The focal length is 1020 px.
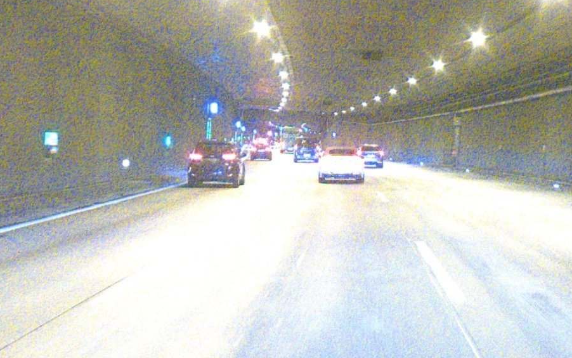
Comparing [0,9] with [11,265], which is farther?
[0,9]

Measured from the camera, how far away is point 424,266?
12.9 m

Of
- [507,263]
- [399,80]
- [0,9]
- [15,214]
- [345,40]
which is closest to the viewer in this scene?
[507,263]

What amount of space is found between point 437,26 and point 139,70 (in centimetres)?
1236

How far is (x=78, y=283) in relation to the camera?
1142 centimetres

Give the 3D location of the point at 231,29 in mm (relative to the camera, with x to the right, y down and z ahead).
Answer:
(-1887, -4943, 35983)

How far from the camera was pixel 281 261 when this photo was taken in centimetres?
1334

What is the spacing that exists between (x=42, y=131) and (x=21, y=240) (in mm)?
10310

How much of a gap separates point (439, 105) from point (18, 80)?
52.6 m

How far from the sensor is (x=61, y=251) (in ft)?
49.0

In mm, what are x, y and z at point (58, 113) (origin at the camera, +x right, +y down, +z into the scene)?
(-5865, -1631, 27588)

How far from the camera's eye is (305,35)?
3633 cm

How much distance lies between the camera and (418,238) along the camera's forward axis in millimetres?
16470

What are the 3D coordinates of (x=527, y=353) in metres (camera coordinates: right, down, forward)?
(1.76, 1.22, 7.37)

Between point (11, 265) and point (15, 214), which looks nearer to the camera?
point (11, 265)

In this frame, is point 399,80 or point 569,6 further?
point 399,80

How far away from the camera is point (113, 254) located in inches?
564

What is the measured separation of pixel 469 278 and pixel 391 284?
1.03 meters

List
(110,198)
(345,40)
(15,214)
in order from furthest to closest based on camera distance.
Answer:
1. (345,40)
2. (110,198)
3. (15,214)

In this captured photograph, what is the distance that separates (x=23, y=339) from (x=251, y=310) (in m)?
2.06

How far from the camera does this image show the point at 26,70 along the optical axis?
80.9ft

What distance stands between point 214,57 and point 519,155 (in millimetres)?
15095

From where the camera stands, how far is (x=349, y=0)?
2678 cm
